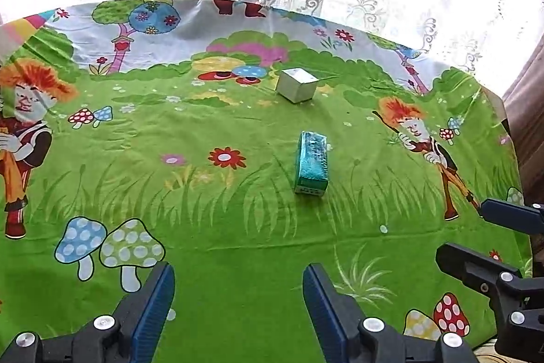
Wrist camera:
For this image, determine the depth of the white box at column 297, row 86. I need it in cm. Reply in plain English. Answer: Looks like 36.9 cm.
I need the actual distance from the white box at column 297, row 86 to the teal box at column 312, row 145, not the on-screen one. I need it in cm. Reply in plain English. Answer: roughly 11.7 cm
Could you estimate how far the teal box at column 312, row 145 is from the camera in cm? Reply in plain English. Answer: Roughly 30.0 cm.
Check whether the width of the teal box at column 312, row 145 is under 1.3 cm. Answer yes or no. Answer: no
